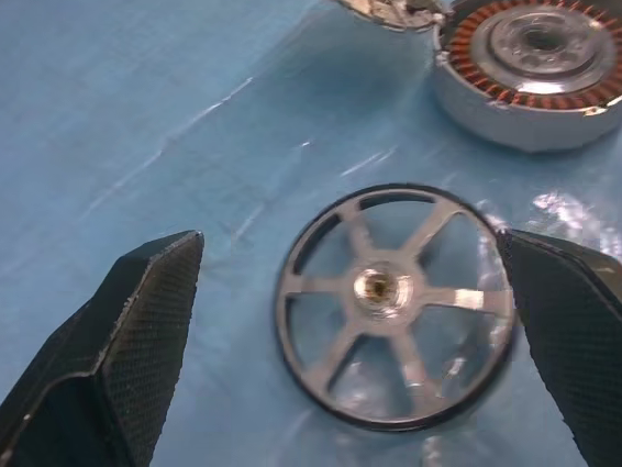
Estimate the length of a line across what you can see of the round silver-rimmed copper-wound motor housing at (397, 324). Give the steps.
Physical span ≈ 8.2 cm
Edges: (362, 190), (424, 427)
Apparent span = sqrt((424 - 362)^2 + (427 - 190)^2) = 245 px
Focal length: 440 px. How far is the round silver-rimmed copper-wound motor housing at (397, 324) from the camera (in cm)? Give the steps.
Distance = focal length * physical span / apparent span = 440 * 8.2 / 245 = 14.7 cm
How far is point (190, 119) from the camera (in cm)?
24.5
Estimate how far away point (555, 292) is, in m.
0.079
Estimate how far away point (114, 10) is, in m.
0.320
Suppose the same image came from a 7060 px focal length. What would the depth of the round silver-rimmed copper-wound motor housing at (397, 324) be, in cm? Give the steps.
Distance = focal length * physical span / apparent span = 7060 * 8.2 / 245 = 236.3 cm
